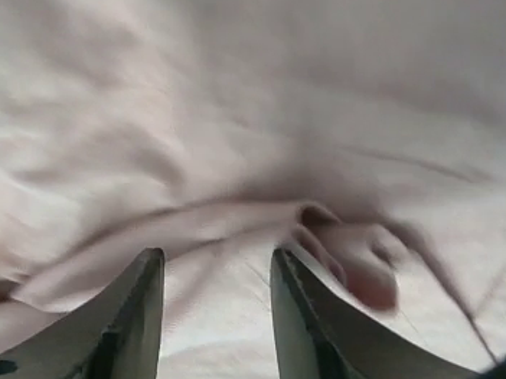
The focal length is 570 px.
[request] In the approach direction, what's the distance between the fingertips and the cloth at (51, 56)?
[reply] The cloth at (51, 56) is 41 millimeters ahead.
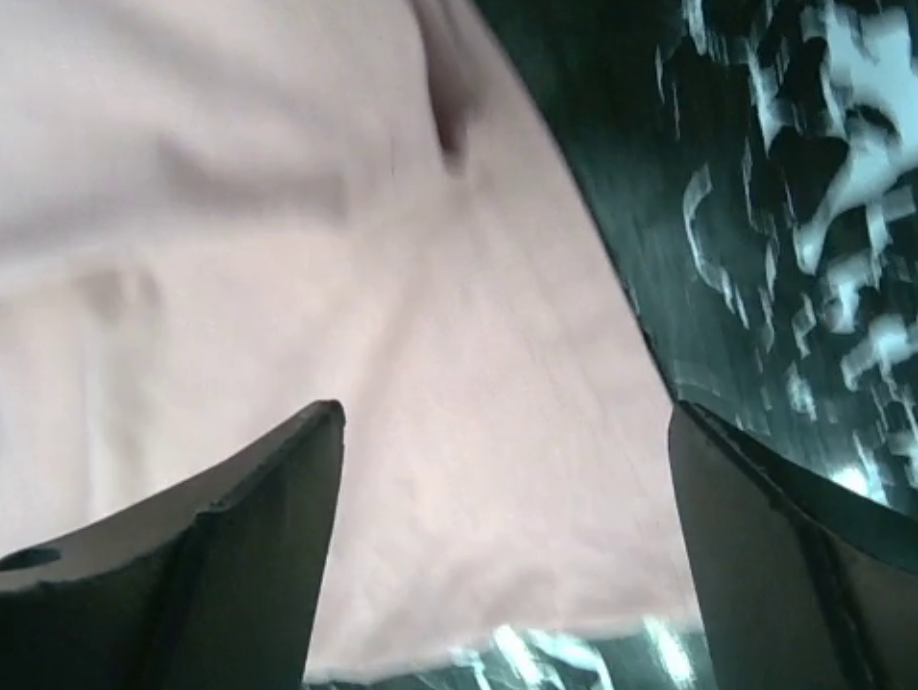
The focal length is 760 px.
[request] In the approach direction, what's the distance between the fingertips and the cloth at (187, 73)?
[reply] The cloth at (187, 73) is 89 millimeters ahead.
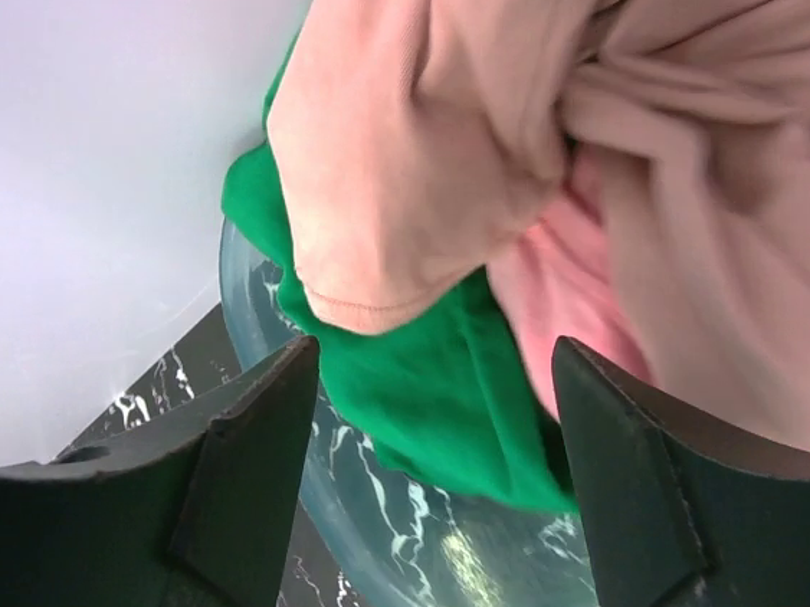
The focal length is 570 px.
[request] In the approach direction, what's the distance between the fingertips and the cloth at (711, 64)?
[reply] The cloth at (711, 64) is 69 millimeters ahead.
